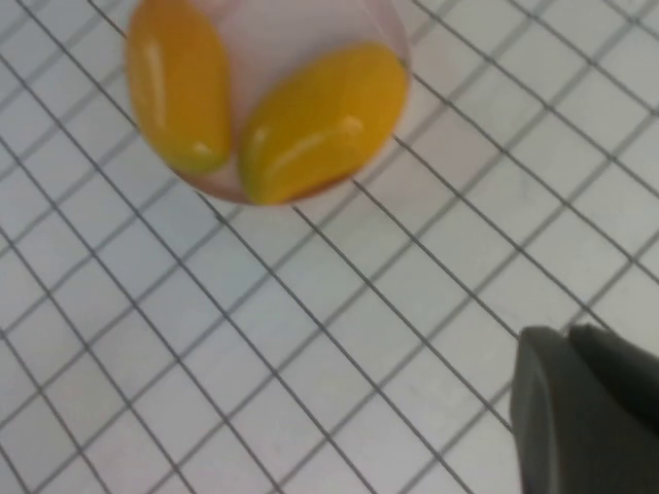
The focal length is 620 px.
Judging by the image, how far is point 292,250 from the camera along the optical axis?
0.385 meters

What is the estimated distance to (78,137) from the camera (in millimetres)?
430

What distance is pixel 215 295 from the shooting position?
1.261ft

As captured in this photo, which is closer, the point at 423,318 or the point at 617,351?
the point at 617,351

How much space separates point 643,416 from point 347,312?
0.288 meters

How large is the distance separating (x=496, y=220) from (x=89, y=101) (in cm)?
28.9

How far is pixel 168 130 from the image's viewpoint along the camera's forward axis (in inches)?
14.69

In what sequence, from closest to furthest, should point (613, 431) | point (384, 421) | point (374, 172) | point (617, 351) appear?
point (613, 431) < point (617, 351) < point (384, 421) < point (374, 172)

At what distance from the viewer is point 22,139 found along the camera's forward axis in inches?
17.22

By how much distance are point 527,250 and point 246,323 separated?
17.2 cm

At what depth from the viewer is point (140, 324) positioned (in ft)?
1.267

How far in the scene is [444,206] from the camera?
0.377 m

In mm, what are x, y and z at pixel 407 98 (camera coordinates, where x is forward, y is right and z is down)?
(400, 56, -100)

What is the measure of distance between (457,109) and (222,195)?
0.517 ft

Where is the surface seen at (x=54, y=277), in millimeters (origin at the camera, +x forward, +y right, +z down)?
(404, -173, 15)

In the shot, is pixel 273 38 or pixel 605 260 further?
pixel 273 38

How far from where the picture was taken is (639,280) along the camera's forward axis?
34.8 centimetres
